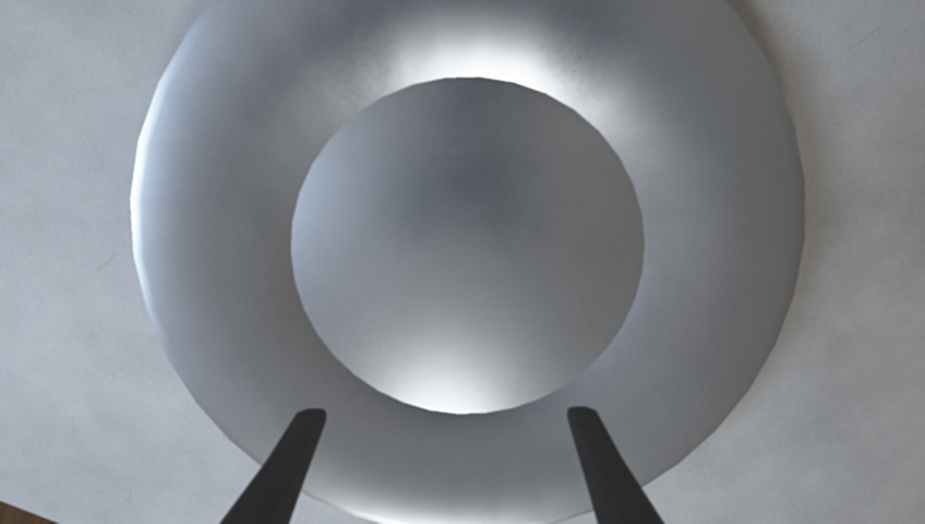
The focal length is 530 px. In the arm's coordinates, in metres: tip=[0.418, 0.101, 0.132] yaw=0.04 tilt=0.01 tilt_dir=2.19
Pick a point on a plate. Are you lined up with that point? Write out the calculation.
Plate: pixel (468, 238)
Where the gripper would land: (452, 294)
Offset right in the picture: about 0.006 m
Offset up in the picture: about 0.020 m
Picture right, in the arm's axes = (cos(yaw), sin(yaw)) = (cos(0.04), sin(0.04)) = (0.999, 0.040)
Picture up, in the arm's axes = (-sin(yaw), cos(yaw)) = (-0.040, 0.999)
Move = offset right * picture right + offset up * picture up = 0.006 * (0.999, 0.040) + 0.020 * (-0.040, 0.999) = (0.005, 0.020) m
Goal = tip + move = (0.418, 0.101) + (0.005, 0.020) = (0.423, 0.121) m
Distance to move = sqrt(0.005^2 + 0.020^2) = 0.021 m
Lined up (within 0.02 m)? 0.021 >= 0.02, so no
